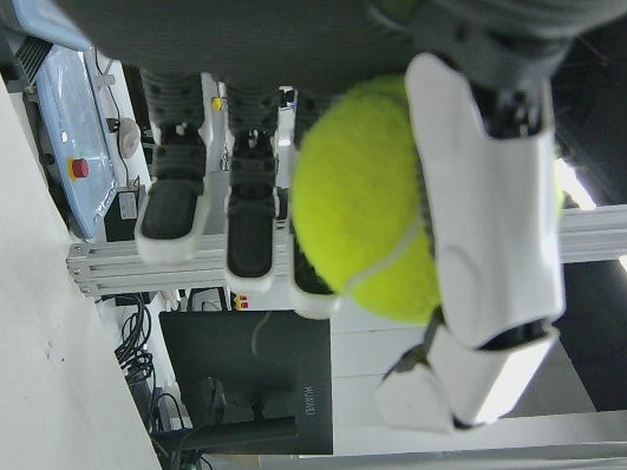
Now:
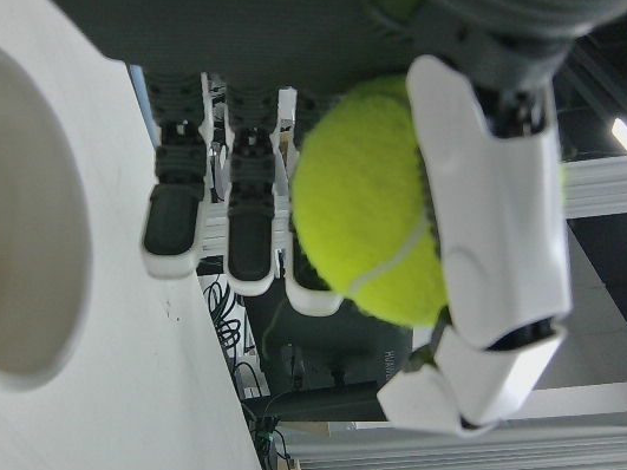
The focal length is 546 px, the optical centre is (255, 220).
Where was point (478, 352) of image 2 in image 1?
on the gripper
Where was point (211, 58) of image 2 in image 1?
on the gripper
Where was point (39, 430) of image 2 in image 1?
out of view
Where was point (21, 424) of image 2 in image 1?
out of view
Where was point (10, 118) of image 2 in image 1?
out of view
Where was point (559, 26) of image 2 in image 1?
on the gripper
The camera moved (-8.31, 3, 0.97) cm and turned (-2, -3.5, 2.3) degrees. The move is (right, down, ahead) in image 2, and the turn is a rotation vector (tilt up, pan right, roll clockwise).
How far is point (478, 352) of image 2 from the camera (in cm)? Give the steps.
Same point in image 1: it moves with the camera, so can't triangulate
Estimated depth ≈ 9.1 cm
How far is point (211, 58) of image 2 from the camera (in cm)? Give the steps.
Same point in image 1: it moves with the camera, so can't triangulate
Estimated depth ≈ 10.0 cm
